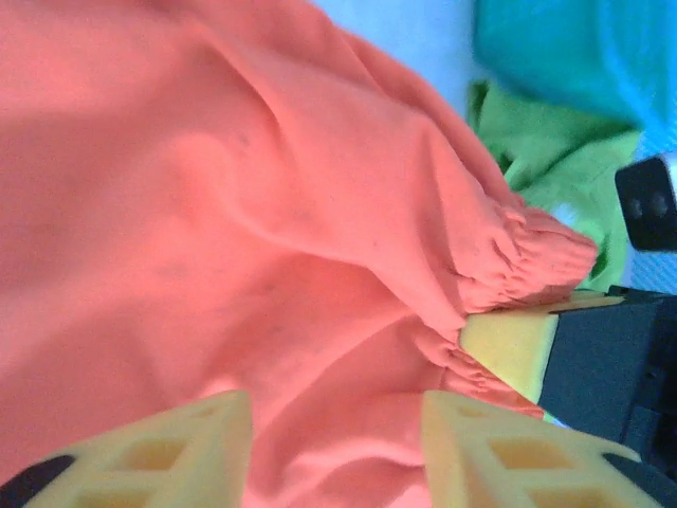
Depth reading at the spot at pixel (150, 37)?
about 14.9 centimeters

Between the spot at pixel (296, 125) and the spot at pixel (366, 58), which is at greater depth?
the spot at pixel (366, 58)

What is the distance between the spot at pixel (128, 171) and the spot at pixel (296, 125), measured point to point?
about 6.2 centimeters

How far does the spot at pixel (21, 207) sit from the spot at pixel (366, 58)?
about 13.9 centimeters

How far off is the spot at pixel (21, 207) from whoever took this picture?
about 13.7 centimeters

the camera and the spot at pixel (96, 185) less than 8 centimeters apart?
nope

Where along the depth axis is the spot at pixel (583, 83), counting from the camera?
about 34.1 centimeters

